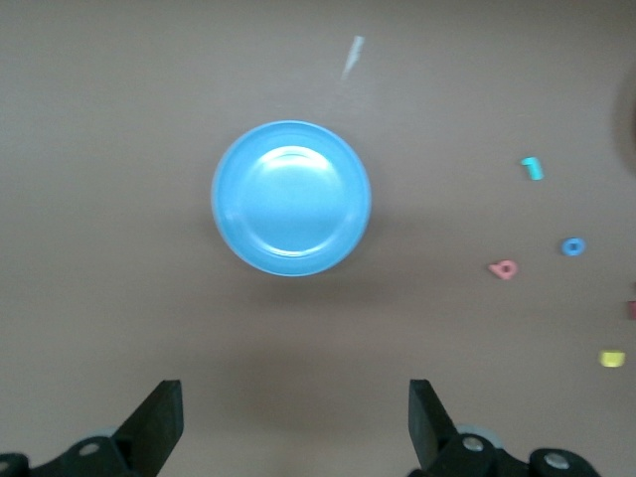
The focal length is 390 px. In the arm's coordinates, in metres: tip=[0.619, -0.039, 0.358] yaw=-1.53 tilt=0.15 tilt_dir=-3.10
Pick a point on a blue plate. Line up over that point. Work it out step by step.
Blue plate: at (292, 197)
Spot straight below the gripper: (313, 224)
Gap right in the image ≈ -0.026 m
Gap up in the image ≈ 0.037 m
Image right, in the arm's axes = (cos(yaw), sin(yaw)) = (cos(-1.53), sin(-1.53)) = (0.041, -0.999)
Image up, in the arm's axes = (-sin(yaw), cos(yaw)) = (0.999, 0.041)
Move = gap right · image right + gap up · image up = -0.026 · (0.041, -0.999) + 0.037 · (0.999, 0.041) = (0.036, 0.027) m
New position = tip + move = (0.619, -0.039) + (0.036, 0.027) = (0.655, -0.012) m
Length of the move = √(0.036² + 0.027²) = 0.045 m
Lined up before moving (within 0.02 m)? 0.045 ≥ 0.02, so no
